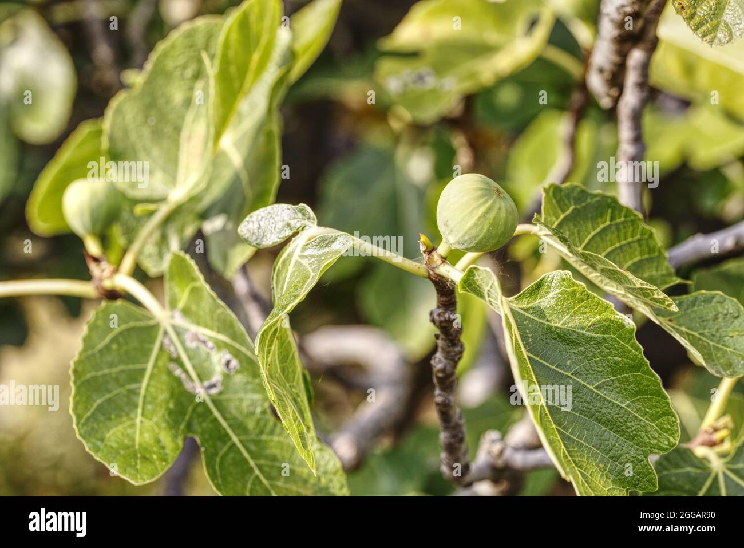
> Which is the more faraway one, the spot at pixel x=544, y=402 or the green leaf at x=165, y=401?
The green leaf at x=165, y=401.
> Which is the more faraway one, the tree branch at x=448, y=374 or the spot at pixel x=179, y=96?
The spot at pixel x=179, y=96.
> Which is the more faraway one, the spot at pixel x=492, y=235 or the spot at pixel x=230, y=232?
The spot at pixel x=230, y=232.
